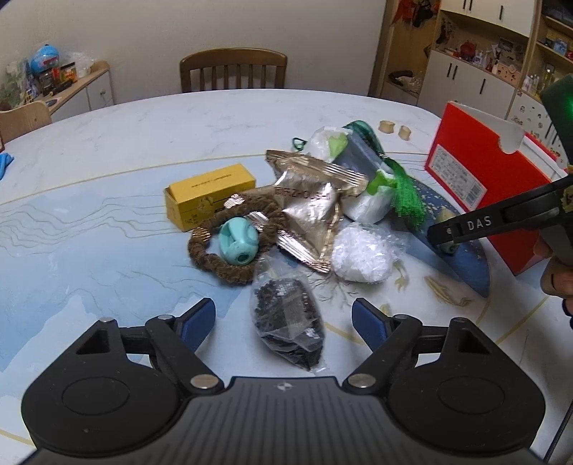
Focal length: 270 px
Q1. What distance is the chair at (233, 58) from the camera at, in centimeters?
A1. 89.1 cm

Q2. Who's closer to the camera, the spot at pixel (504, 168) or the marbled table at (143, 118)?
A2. the spot at pixel (504, 168)

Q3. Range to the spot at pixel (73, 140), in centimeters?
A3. 33.1 cm

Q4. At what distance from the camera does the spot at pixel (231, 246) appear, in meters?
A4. 0.177 m

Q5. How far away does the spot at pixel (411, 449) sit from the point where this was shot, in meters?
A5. 0.036 m

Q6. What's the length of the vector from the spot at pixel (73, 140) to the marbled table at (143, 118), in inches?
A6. 5.4 in

